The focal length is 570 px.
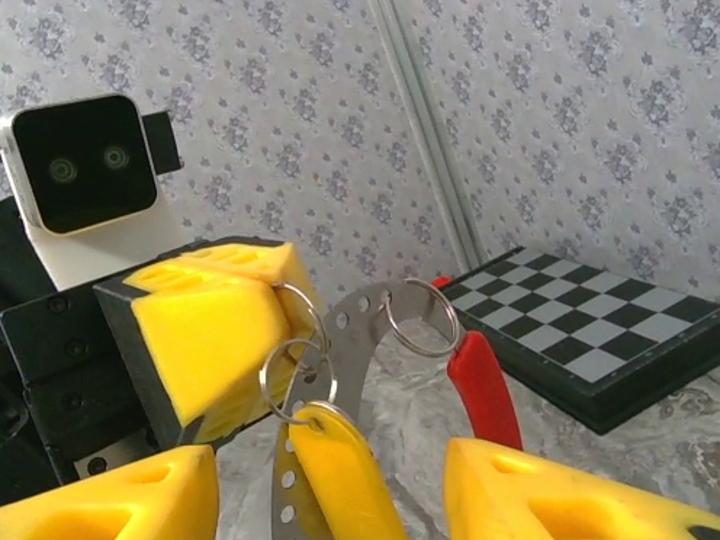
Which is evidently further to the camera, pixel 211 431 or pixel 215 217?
pixel 215 217

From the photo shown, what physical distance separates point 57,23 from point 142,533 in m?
0.771

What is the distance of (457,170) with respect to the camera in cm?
93.5

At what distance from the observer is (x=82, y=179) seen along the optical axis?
182 mm

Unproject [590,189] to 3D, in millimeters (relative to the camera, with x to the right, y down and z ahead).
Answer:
(291, -103, 733)

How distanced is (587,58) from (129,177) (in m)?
0.604

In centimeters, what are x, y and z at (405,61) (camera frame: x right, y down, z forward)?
(7.1, -32.5, 88.0)

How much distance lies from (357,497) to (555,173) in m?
0.726

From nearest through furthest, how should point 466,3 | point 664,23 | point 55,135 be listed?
point 55,135, point 664,23, point 466,3

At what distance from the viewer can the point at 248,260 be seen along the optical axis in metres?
0.165

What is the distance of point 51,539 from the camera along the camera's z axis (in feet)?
0.223

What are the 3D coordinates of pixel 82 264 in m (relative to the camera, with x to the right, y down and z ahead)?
(-0.097, -0.002, 0.191)

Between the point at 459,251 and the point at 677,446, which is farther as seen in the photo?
the point at 459,251

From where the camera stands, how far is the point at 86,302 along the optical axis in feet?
0.593

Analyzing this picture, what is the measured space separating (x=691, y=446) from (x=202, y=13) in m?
0.740

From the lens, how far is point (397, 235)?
934 millimetres

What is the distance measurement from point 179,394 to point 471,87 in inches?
30.44

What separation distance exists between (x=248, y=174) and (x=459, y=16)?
36.5 cm

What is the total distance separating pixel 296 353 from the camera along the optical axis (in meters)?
0.137

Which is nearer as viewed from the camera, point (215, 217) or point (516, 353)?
point (516, 353)

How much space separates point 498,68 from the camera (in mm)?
763

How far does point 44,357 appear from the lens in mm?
170

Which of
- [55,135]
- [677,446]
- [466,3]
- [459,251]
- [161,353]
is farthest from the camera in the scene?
[459,251]
